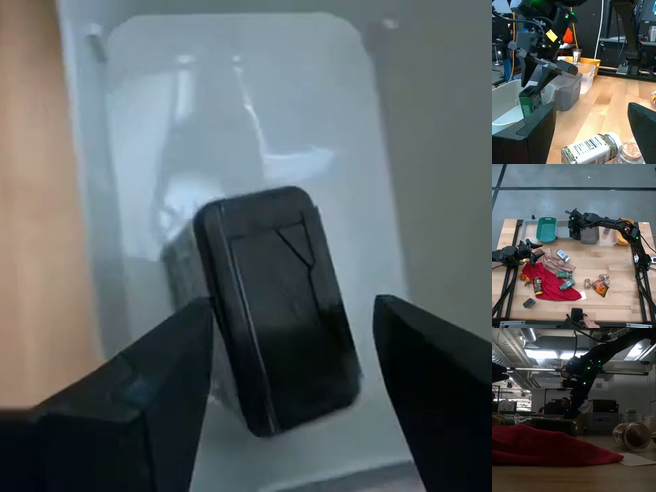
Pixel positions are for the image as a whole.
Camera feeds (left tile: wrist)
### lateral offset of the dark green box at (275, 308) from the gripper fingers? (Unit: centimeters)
Left 0.4 cm

